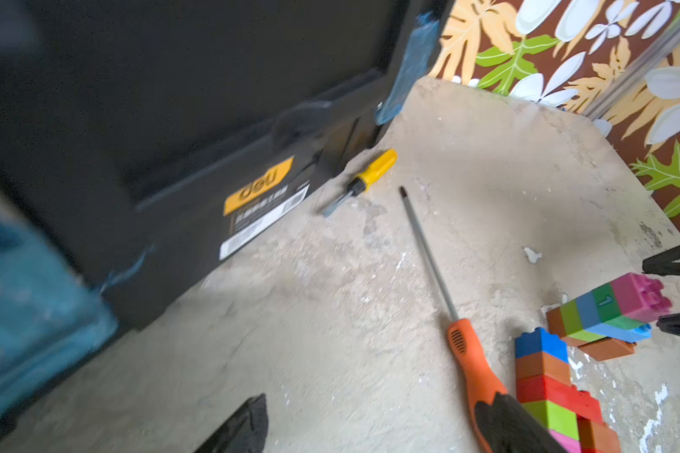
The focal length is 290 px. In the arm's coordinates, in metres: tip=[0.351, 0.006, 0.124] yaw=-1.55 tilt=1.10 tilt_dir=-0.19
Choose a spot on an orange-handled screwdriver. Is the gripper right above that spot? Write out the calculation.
Orange-handled screwdriver: at (484, 385)
Going straight down, the gripper lands at: (316, 432)
Offset right in the picture: about 0.121 m
Offset up in the picture: about 0.030 m
Picture right, in the arm's axes = (cos(yaw), sin(yaw)) = (cos(-1.55), sin(-1.55)) = (0.021, -1.000)
Picture up, in the arm's axes = (-sin(yaw), cos(yaw)) = (1.000, 0.021)
Move = offset right * picture right + offset up * picture up = 0.121 * (0.021, -1.000) + 0.030 * (1.000, 0.021) = (0.033, -0.120) m
Goal = tip + move = (0.351, 0.006) + (0.033, -0.120) = (0.384, -0.114) m
Length of the move = sqrt(0.033^2 + (-0.120)^2) = 0.124 m
Lined up (within 0.02 m)? 0.124 >= 0.02, so no
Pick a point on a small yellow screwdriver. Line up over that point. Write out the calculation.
Small yellow screwdriver: at (367, 178)
Going straight down, the gripper lands at: (316, 432)
Offset right in the picture: about 0.021 m
Offset up in the picture: about 0.205 m
Picture right, in the arm's axes = (cos(yaw), sin(yaw)) = (cos(-1.55), sin(-1.55)) = (0.021, -1.000)
Picture up, in the arm's axes = (-sin(yaw), cos(yaw)) = (1.000, 0.021)
Move = offset right * picture right + offset up * picture up = 0.021 * (0.021, -1.000) + 0.205 * (1.000, 0.021) = (0.205, -0.017) m
Goal = tip + move = (0.351, 0.006) + (0.205, -0.017) = (0.556, -0.011) m
Length of the move = sqrt(0.205^2 + (-0.017)^2) = 0.206 m
Lined up already (within 0.02 m)? 0.206 >= 0.02, so no
